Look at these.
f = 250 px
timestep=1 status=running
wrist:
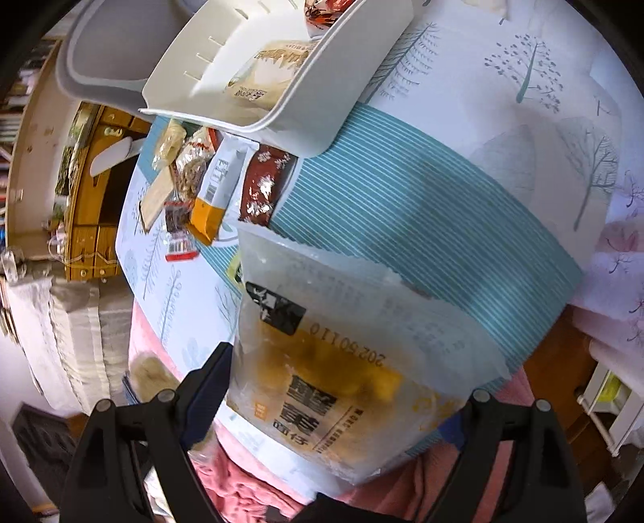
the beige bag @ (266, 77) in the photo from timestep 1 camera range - 17.6 centimetres
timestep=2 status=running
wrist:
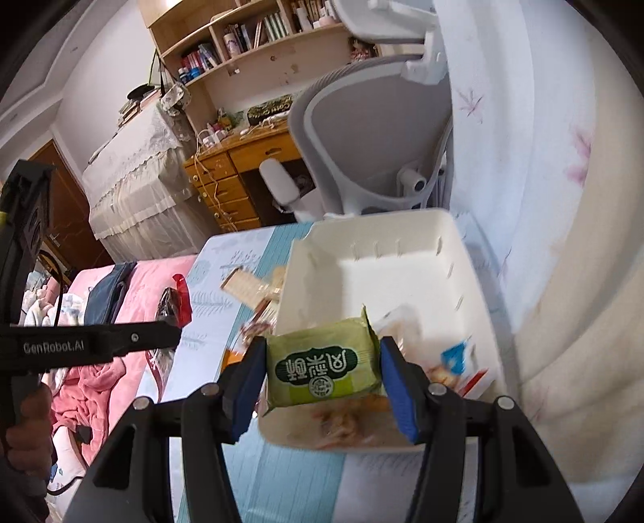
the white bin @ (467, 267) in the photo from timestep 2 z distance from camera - 26.8 centimetres
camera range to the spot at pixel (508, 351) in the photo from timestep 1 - 14.6 centimetres
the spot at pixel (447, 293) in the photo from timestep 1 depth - 16.6 centimetres
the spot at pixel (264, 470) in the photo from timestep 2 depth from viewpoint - 24.2 centimetres
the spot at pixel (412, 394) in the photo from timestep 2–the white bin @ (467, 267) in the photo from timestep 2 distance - 25.2 centimetres
